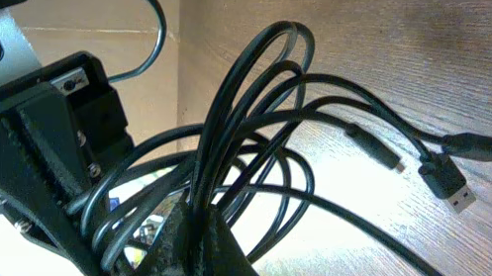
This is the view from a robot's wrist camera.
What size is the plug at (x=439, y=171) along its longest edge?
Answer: 3 centimetres
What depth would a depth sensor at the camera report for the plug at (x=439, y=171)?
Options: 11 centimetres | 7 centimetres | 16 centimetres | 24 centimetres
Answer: 16 centimetres
